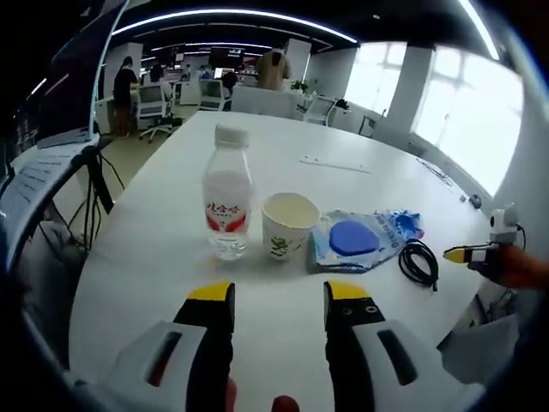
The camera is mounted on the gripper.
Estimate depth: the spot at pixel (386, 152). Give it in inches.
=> 38.9 inches
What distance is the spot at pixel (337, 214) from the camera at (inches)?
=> 13.4 inches
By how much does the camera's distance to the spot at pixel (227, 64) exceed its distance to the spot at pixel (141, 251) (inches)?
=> 85.5 inches
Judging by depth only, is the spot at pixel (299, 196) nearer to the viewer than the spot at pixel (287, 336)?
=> No
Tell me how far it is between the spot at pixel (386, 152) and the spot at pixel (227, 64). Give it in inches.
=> 117.6 inches
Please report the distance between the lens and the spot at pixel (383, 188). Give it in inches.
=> 20.6 inches
